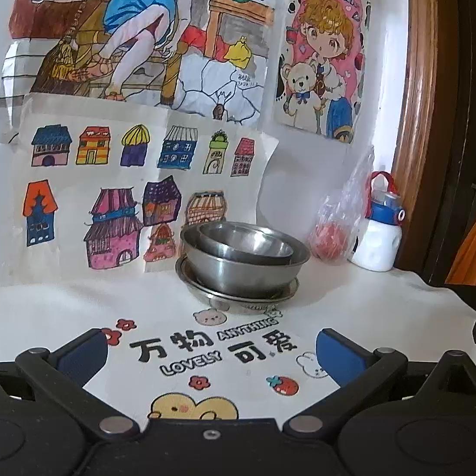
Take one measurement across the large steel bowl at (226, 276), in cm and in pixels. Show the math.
Actual size ≈ 13.5 cm
Opposite edges: (188, 259), (299, 270)
Size in the image = sqrt((299 - 188)^2 + (270 - 259)^2) = 112 px
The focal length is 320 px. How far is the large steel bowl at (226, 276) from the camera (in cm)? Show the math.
Depth = focal length * actual size / size in the image = 320 * 13.5 / 112 = 38.6 cm
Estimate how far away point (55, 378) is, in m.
0.07
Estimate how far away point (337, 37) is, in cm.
50.3
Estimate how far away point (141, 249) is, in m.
0.46
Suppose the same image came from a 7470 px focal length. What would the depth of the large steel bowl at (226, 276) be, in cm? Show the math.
Depth = focal length * actual size / size in the image = 7470 * 13.5 / 112 = 900.4 cm
